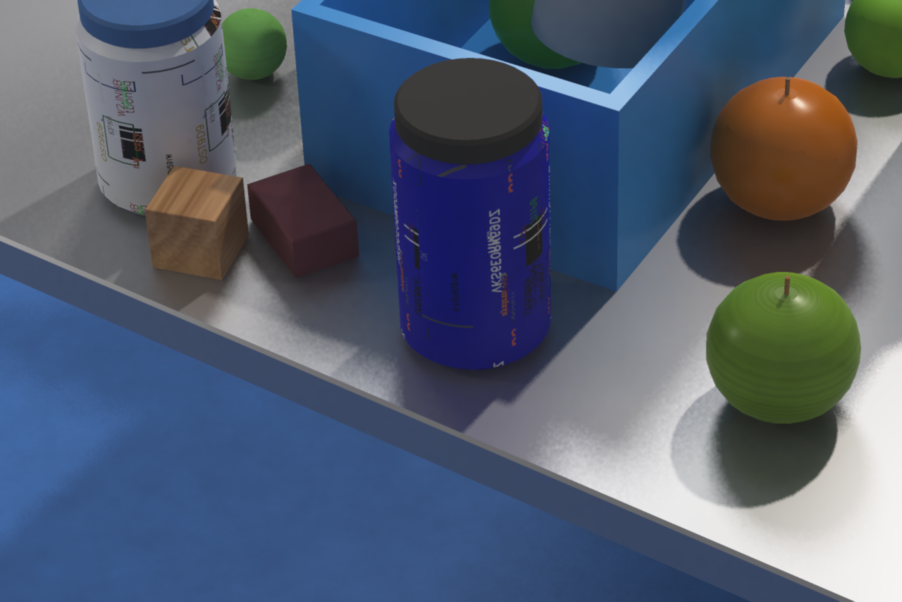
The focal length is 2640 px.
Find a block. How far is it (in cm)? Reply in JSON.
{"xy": [303, 220], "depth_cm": 143.6}
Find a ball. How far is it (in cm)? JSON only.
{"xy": [253, 44], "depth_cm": 155.7}
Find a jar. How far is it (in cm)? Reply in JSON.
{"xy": [471, 213], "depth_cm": 130.4}
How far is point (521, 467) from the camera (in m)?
1.33
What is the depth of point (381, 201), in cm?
147.9
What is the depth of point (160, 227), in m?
1.43
